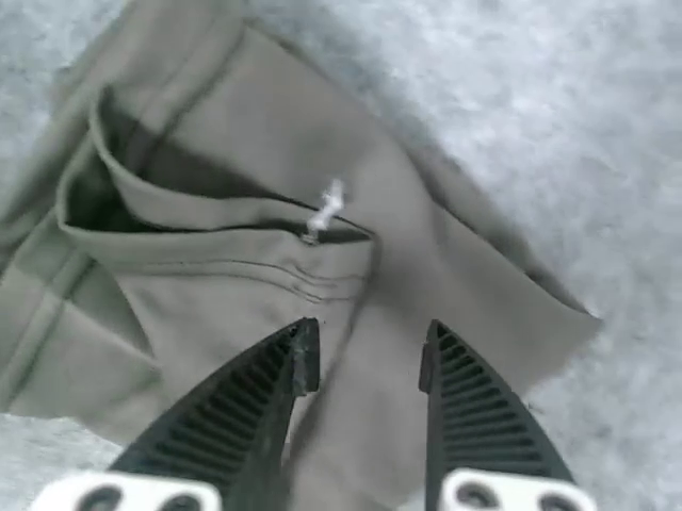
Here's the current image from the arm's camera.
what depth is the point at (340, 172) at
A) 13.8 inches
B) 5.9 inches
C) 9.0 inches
B
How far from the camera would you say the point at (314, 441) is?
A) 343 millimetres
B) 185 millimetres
B
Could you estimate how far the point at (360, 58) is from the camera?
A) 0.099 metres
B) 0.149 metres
B
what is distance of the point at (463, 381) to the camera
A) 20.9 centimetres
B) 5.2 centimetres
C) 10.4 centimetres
C
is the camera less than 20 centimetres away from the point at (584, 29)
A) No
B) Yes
B
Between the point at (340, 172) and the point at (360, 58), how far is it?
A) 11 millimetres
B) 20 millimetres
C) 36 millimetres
C
